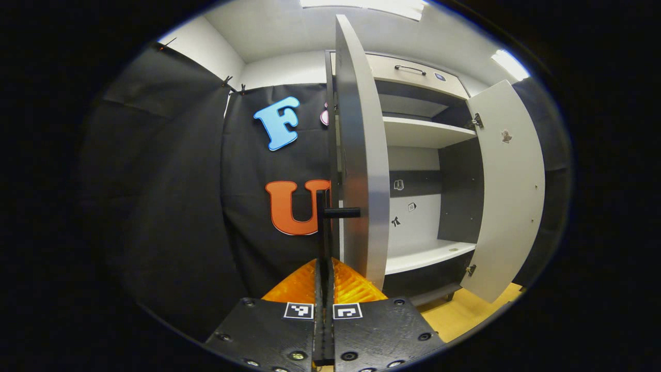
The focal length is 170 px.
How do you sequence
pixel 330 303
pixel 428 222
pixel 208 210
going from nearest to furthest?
pixel 330 303, pixel 428 222, pixel 208 210

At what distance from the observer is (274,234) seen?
733 mm

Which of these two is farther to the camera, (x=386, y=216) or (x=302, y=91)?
(x=302, y=91)

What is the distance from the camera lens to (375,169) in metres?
0.11

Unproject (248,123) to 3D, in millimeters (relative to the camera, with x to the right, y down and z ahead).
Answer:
(-436, -403, 751)

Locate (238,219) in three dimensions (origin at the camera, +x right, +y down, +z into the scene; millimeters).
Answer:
(-448, 168, 724)

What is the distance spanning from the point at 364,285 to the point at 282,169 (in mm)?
721

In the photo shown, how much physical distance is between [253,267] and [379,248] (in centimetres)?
85.8

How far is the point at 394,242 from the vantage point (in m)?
0.52

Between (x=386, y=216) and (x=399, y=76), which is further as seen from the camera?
(x=399, y=76)

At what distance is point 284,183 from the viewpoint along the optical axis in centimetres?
74.2

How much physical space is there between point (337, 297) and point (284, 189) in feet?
2.30

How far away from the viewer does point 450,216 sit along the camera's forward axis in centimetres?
47.2

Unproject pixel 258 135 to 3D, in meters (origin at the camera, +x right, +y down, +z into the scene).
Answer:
(-0.360, -0.313, 0.750)

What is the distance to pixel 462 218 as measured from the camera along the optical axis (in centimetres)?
40.4

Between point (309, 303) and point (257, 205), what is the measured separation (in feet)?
2.44

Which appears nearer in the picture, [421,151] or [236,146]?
[421,151]

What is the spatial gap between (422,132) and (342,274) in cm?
42.0

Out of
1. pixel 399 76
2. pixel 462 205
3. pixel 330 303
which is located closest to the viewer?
pixel 330 303

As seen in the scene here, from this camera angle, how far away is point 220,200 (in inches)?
28.45

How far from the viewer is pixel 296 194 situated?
740 millimetres

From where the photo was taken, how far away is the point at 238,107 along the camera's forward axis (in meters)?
0.76

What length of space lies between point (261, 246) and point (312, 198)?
1.231 feet
